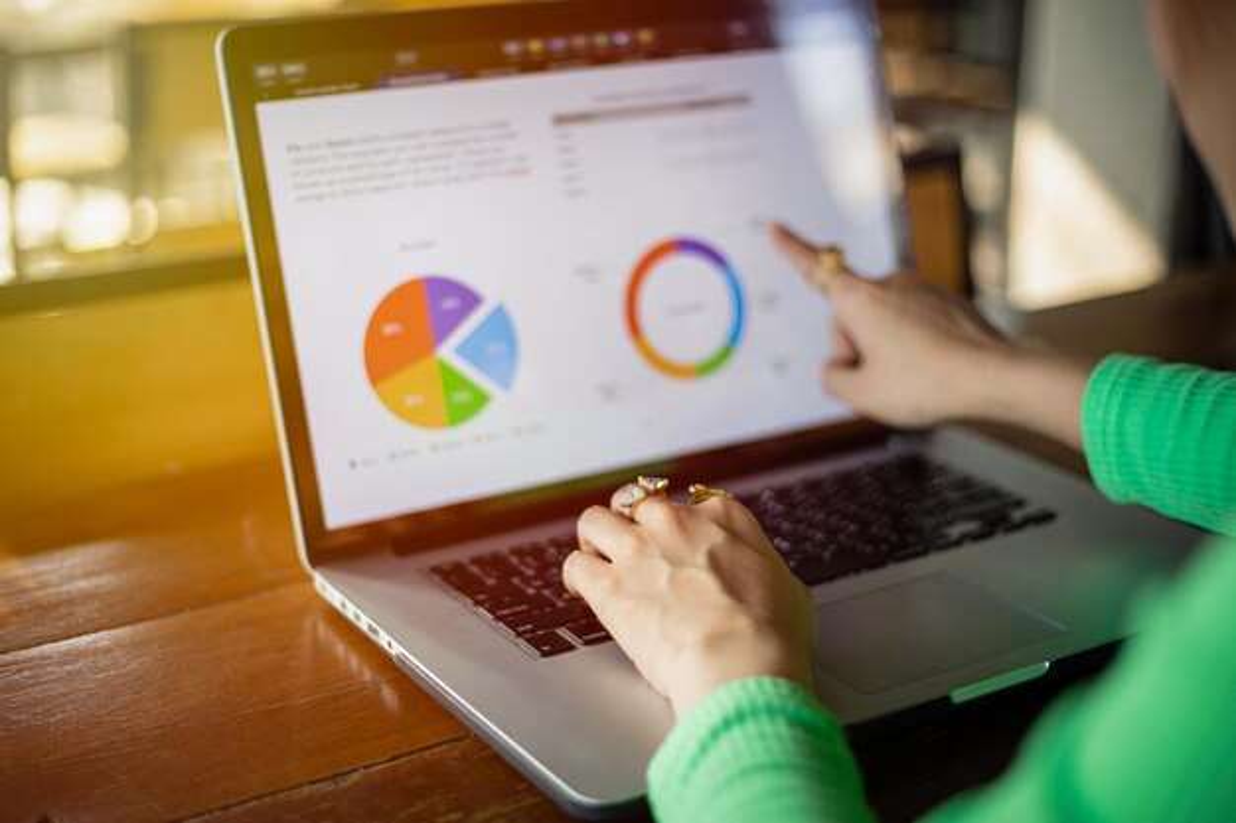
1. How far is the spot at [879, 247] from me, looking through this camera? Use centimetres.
96.1cm
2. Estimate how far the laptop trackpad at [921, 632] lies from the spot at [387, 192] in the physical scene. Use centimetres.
29.1cm
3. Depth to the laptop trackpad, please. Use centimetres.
75.7cm
